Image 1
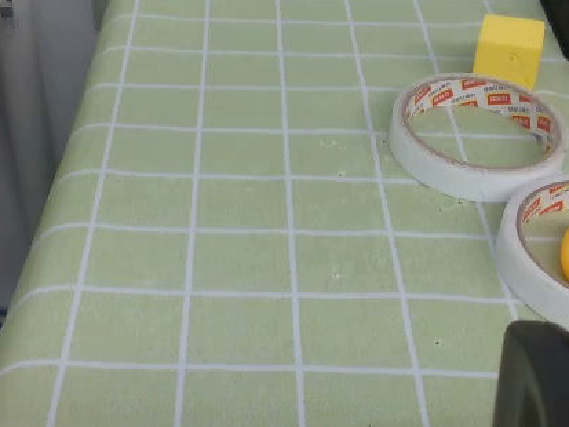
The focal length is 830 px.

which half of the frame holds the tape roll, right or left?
Right
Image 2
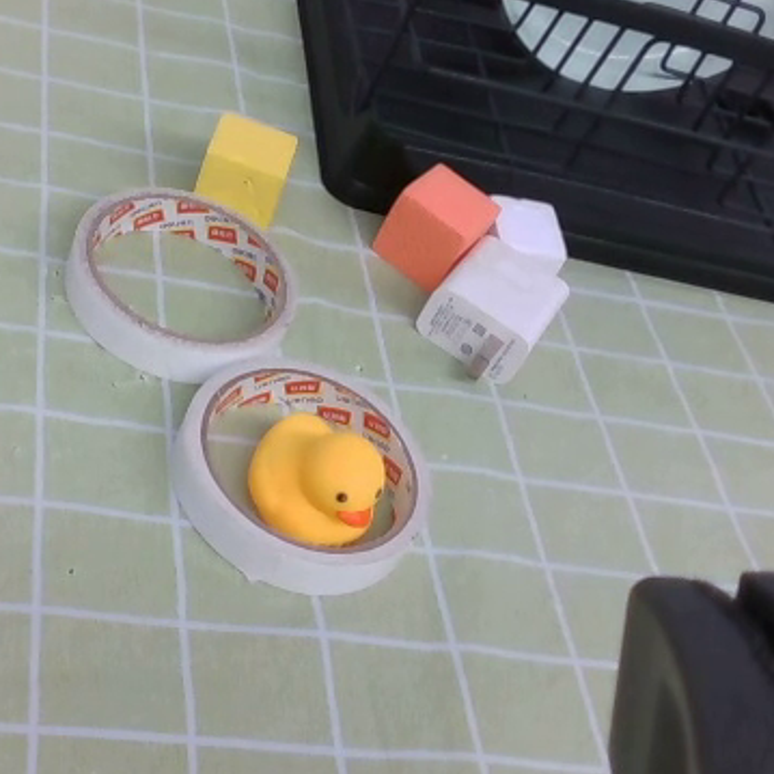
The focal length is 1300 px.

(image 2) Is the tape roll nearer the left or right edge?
Left
